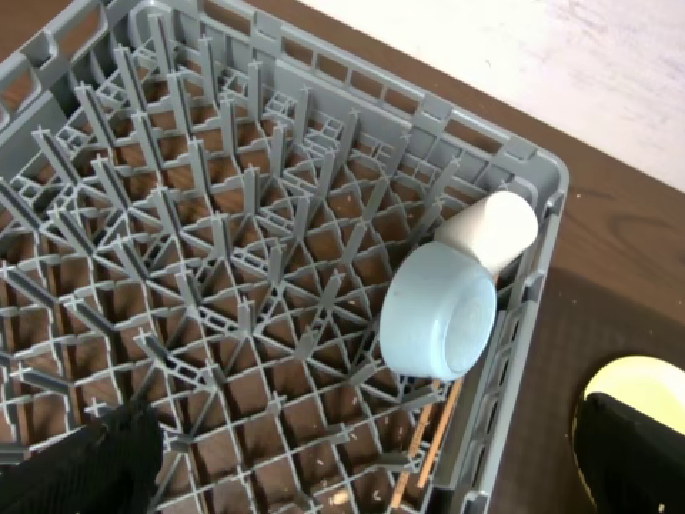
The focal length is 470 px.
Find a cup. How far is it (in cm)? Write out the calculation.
Pixel: (491, 227)
Opposite edges: (468, 208), (516, 256)
Apparent size = √((516 - 468)² + (256 - 208)²) = 68 px
True size ≈ 6.2 cm
Distance from the camera = focal length × true size / apparent size = 470 × 6.2 / 68 = 42.9 cm
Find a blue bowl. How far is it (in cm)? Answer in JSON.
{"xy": [438, 310], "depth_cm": 34.7}
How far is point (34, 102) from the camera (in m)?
0.418
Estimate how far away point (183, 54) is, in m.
0.530
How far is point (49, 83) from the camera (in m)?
0.424
